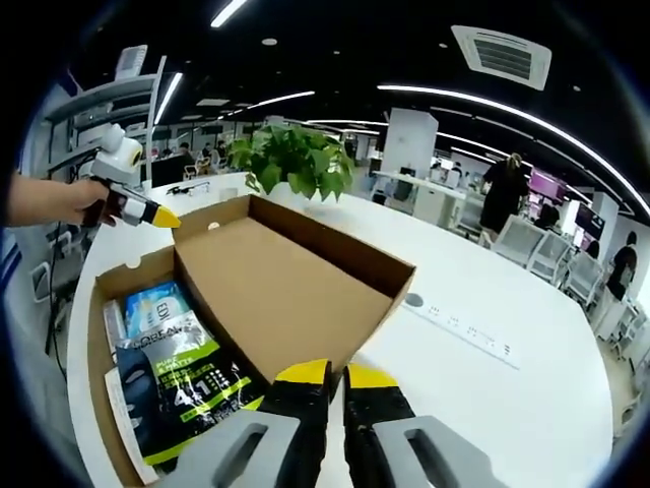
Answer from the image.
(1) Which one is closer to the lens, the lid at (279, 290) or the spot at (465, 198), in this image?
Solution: lid at (279, 290)
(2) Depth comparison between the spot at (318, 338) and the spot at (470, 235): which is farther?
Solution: spot at (470, 235)
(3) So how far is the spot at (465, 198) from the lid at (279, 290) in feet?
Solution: 9.7
